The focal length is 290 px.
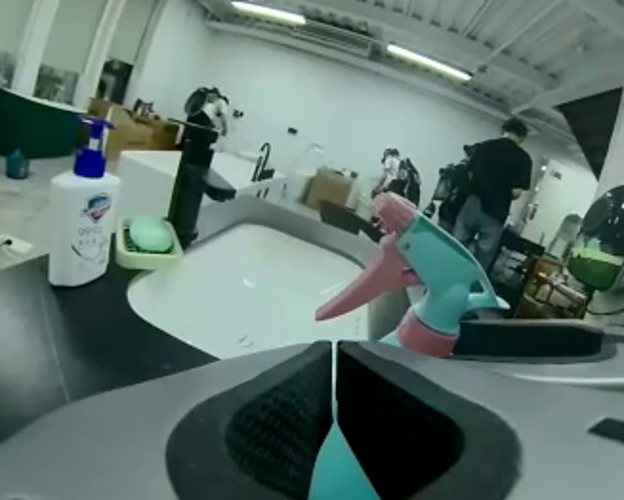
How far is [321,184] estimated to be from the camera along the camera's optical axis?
4.40m

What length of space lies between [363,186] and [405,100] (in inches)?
60.36

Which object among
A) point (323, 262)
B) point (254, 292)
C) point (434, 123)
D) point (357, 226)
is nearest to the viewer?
point (254, 292)

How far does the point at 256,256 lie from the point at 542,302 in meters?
2.39

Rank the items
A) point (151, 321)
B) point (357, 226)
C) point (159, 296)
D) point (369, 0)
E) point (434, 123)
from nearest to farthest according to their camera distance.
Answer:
point (151, 321) < point (159, 296) < point (357, 226) < point (369, 0) < point (434, 123)

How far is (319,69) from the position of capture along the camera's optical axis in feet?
13.38

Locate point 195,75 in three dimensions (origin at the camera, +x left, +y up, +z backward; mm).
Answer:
(2209, 3137, -4519)

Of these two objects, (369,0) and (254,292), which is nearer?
(254,292)

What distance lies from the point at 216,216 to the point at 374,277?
54.0 centimetres

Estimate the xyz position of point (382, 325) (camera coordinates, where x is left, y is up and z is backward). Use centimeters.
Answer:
(-10.3, -11.4, -42.3)

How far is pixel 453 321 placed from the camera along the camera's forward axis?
0.453ft

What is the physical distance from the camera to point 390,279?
0.14m

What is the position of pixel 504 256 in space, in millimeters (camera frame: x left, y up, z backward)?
(-2129, -134, -2837)

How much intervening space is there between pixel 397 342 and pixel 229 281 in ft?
1.00

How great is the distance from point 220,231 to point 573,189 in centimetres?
591.1

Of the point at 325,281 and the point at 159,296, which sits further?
the point at 325,281

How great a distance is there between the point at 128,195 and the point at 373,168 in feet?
11.83

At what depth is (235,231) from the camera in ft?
1.92

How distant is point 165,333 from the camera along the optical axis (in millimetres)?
271

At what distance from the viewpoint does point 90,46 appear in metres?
2.69

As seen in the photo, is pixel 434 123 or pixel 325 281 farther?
pixel 434 123

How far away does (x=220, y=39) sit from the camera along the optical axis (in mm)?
4182

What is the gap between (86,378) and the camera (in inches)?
7.47
